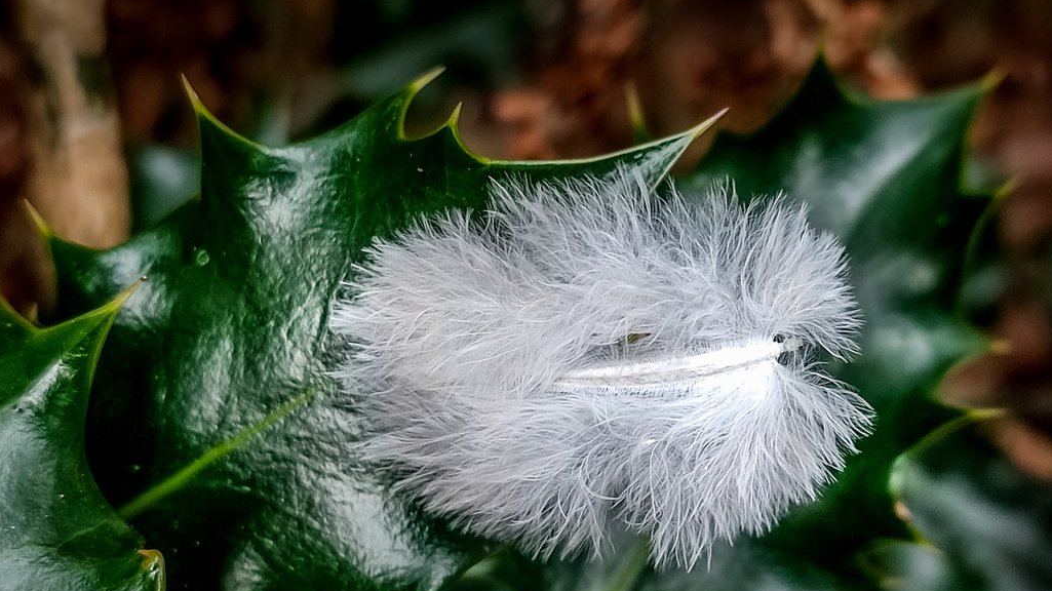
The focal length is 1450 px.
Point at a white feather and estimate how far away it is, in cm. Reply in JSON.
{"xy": [606, 365], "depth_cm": 11.1}
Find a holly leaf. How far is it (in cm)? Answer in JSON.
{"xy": [891, 371], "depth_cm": 11.1}
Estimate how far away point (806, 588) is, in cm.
11.0
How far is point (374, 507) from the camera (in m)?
0.105
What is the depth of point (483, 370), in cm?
10.9
